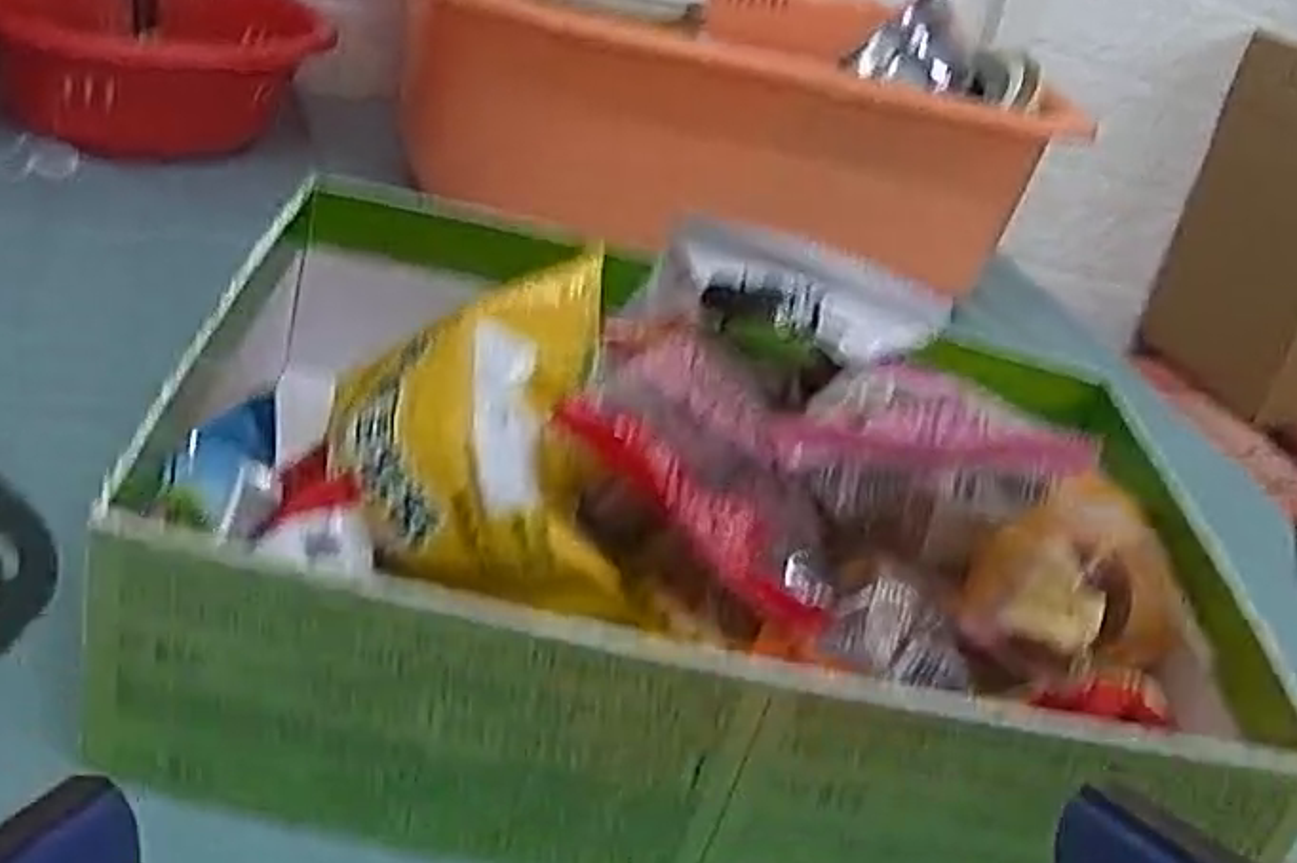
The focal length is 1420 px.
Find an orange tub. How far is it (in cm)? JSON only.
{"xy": [714, 111], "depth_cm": 55.6}
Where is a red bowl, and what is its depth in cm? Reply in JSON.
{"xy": [145, 63], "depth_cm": 56.9}
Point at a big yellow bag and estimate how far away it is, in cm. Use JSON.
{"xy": [489, 455], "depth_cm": 30.2}
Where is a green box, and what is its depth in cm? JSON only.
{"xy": [677, 778], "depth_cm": 28.4}
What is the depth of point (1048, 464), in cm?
33.6
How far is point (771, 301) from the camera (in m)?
0.355
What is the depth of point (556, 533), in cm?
29.3
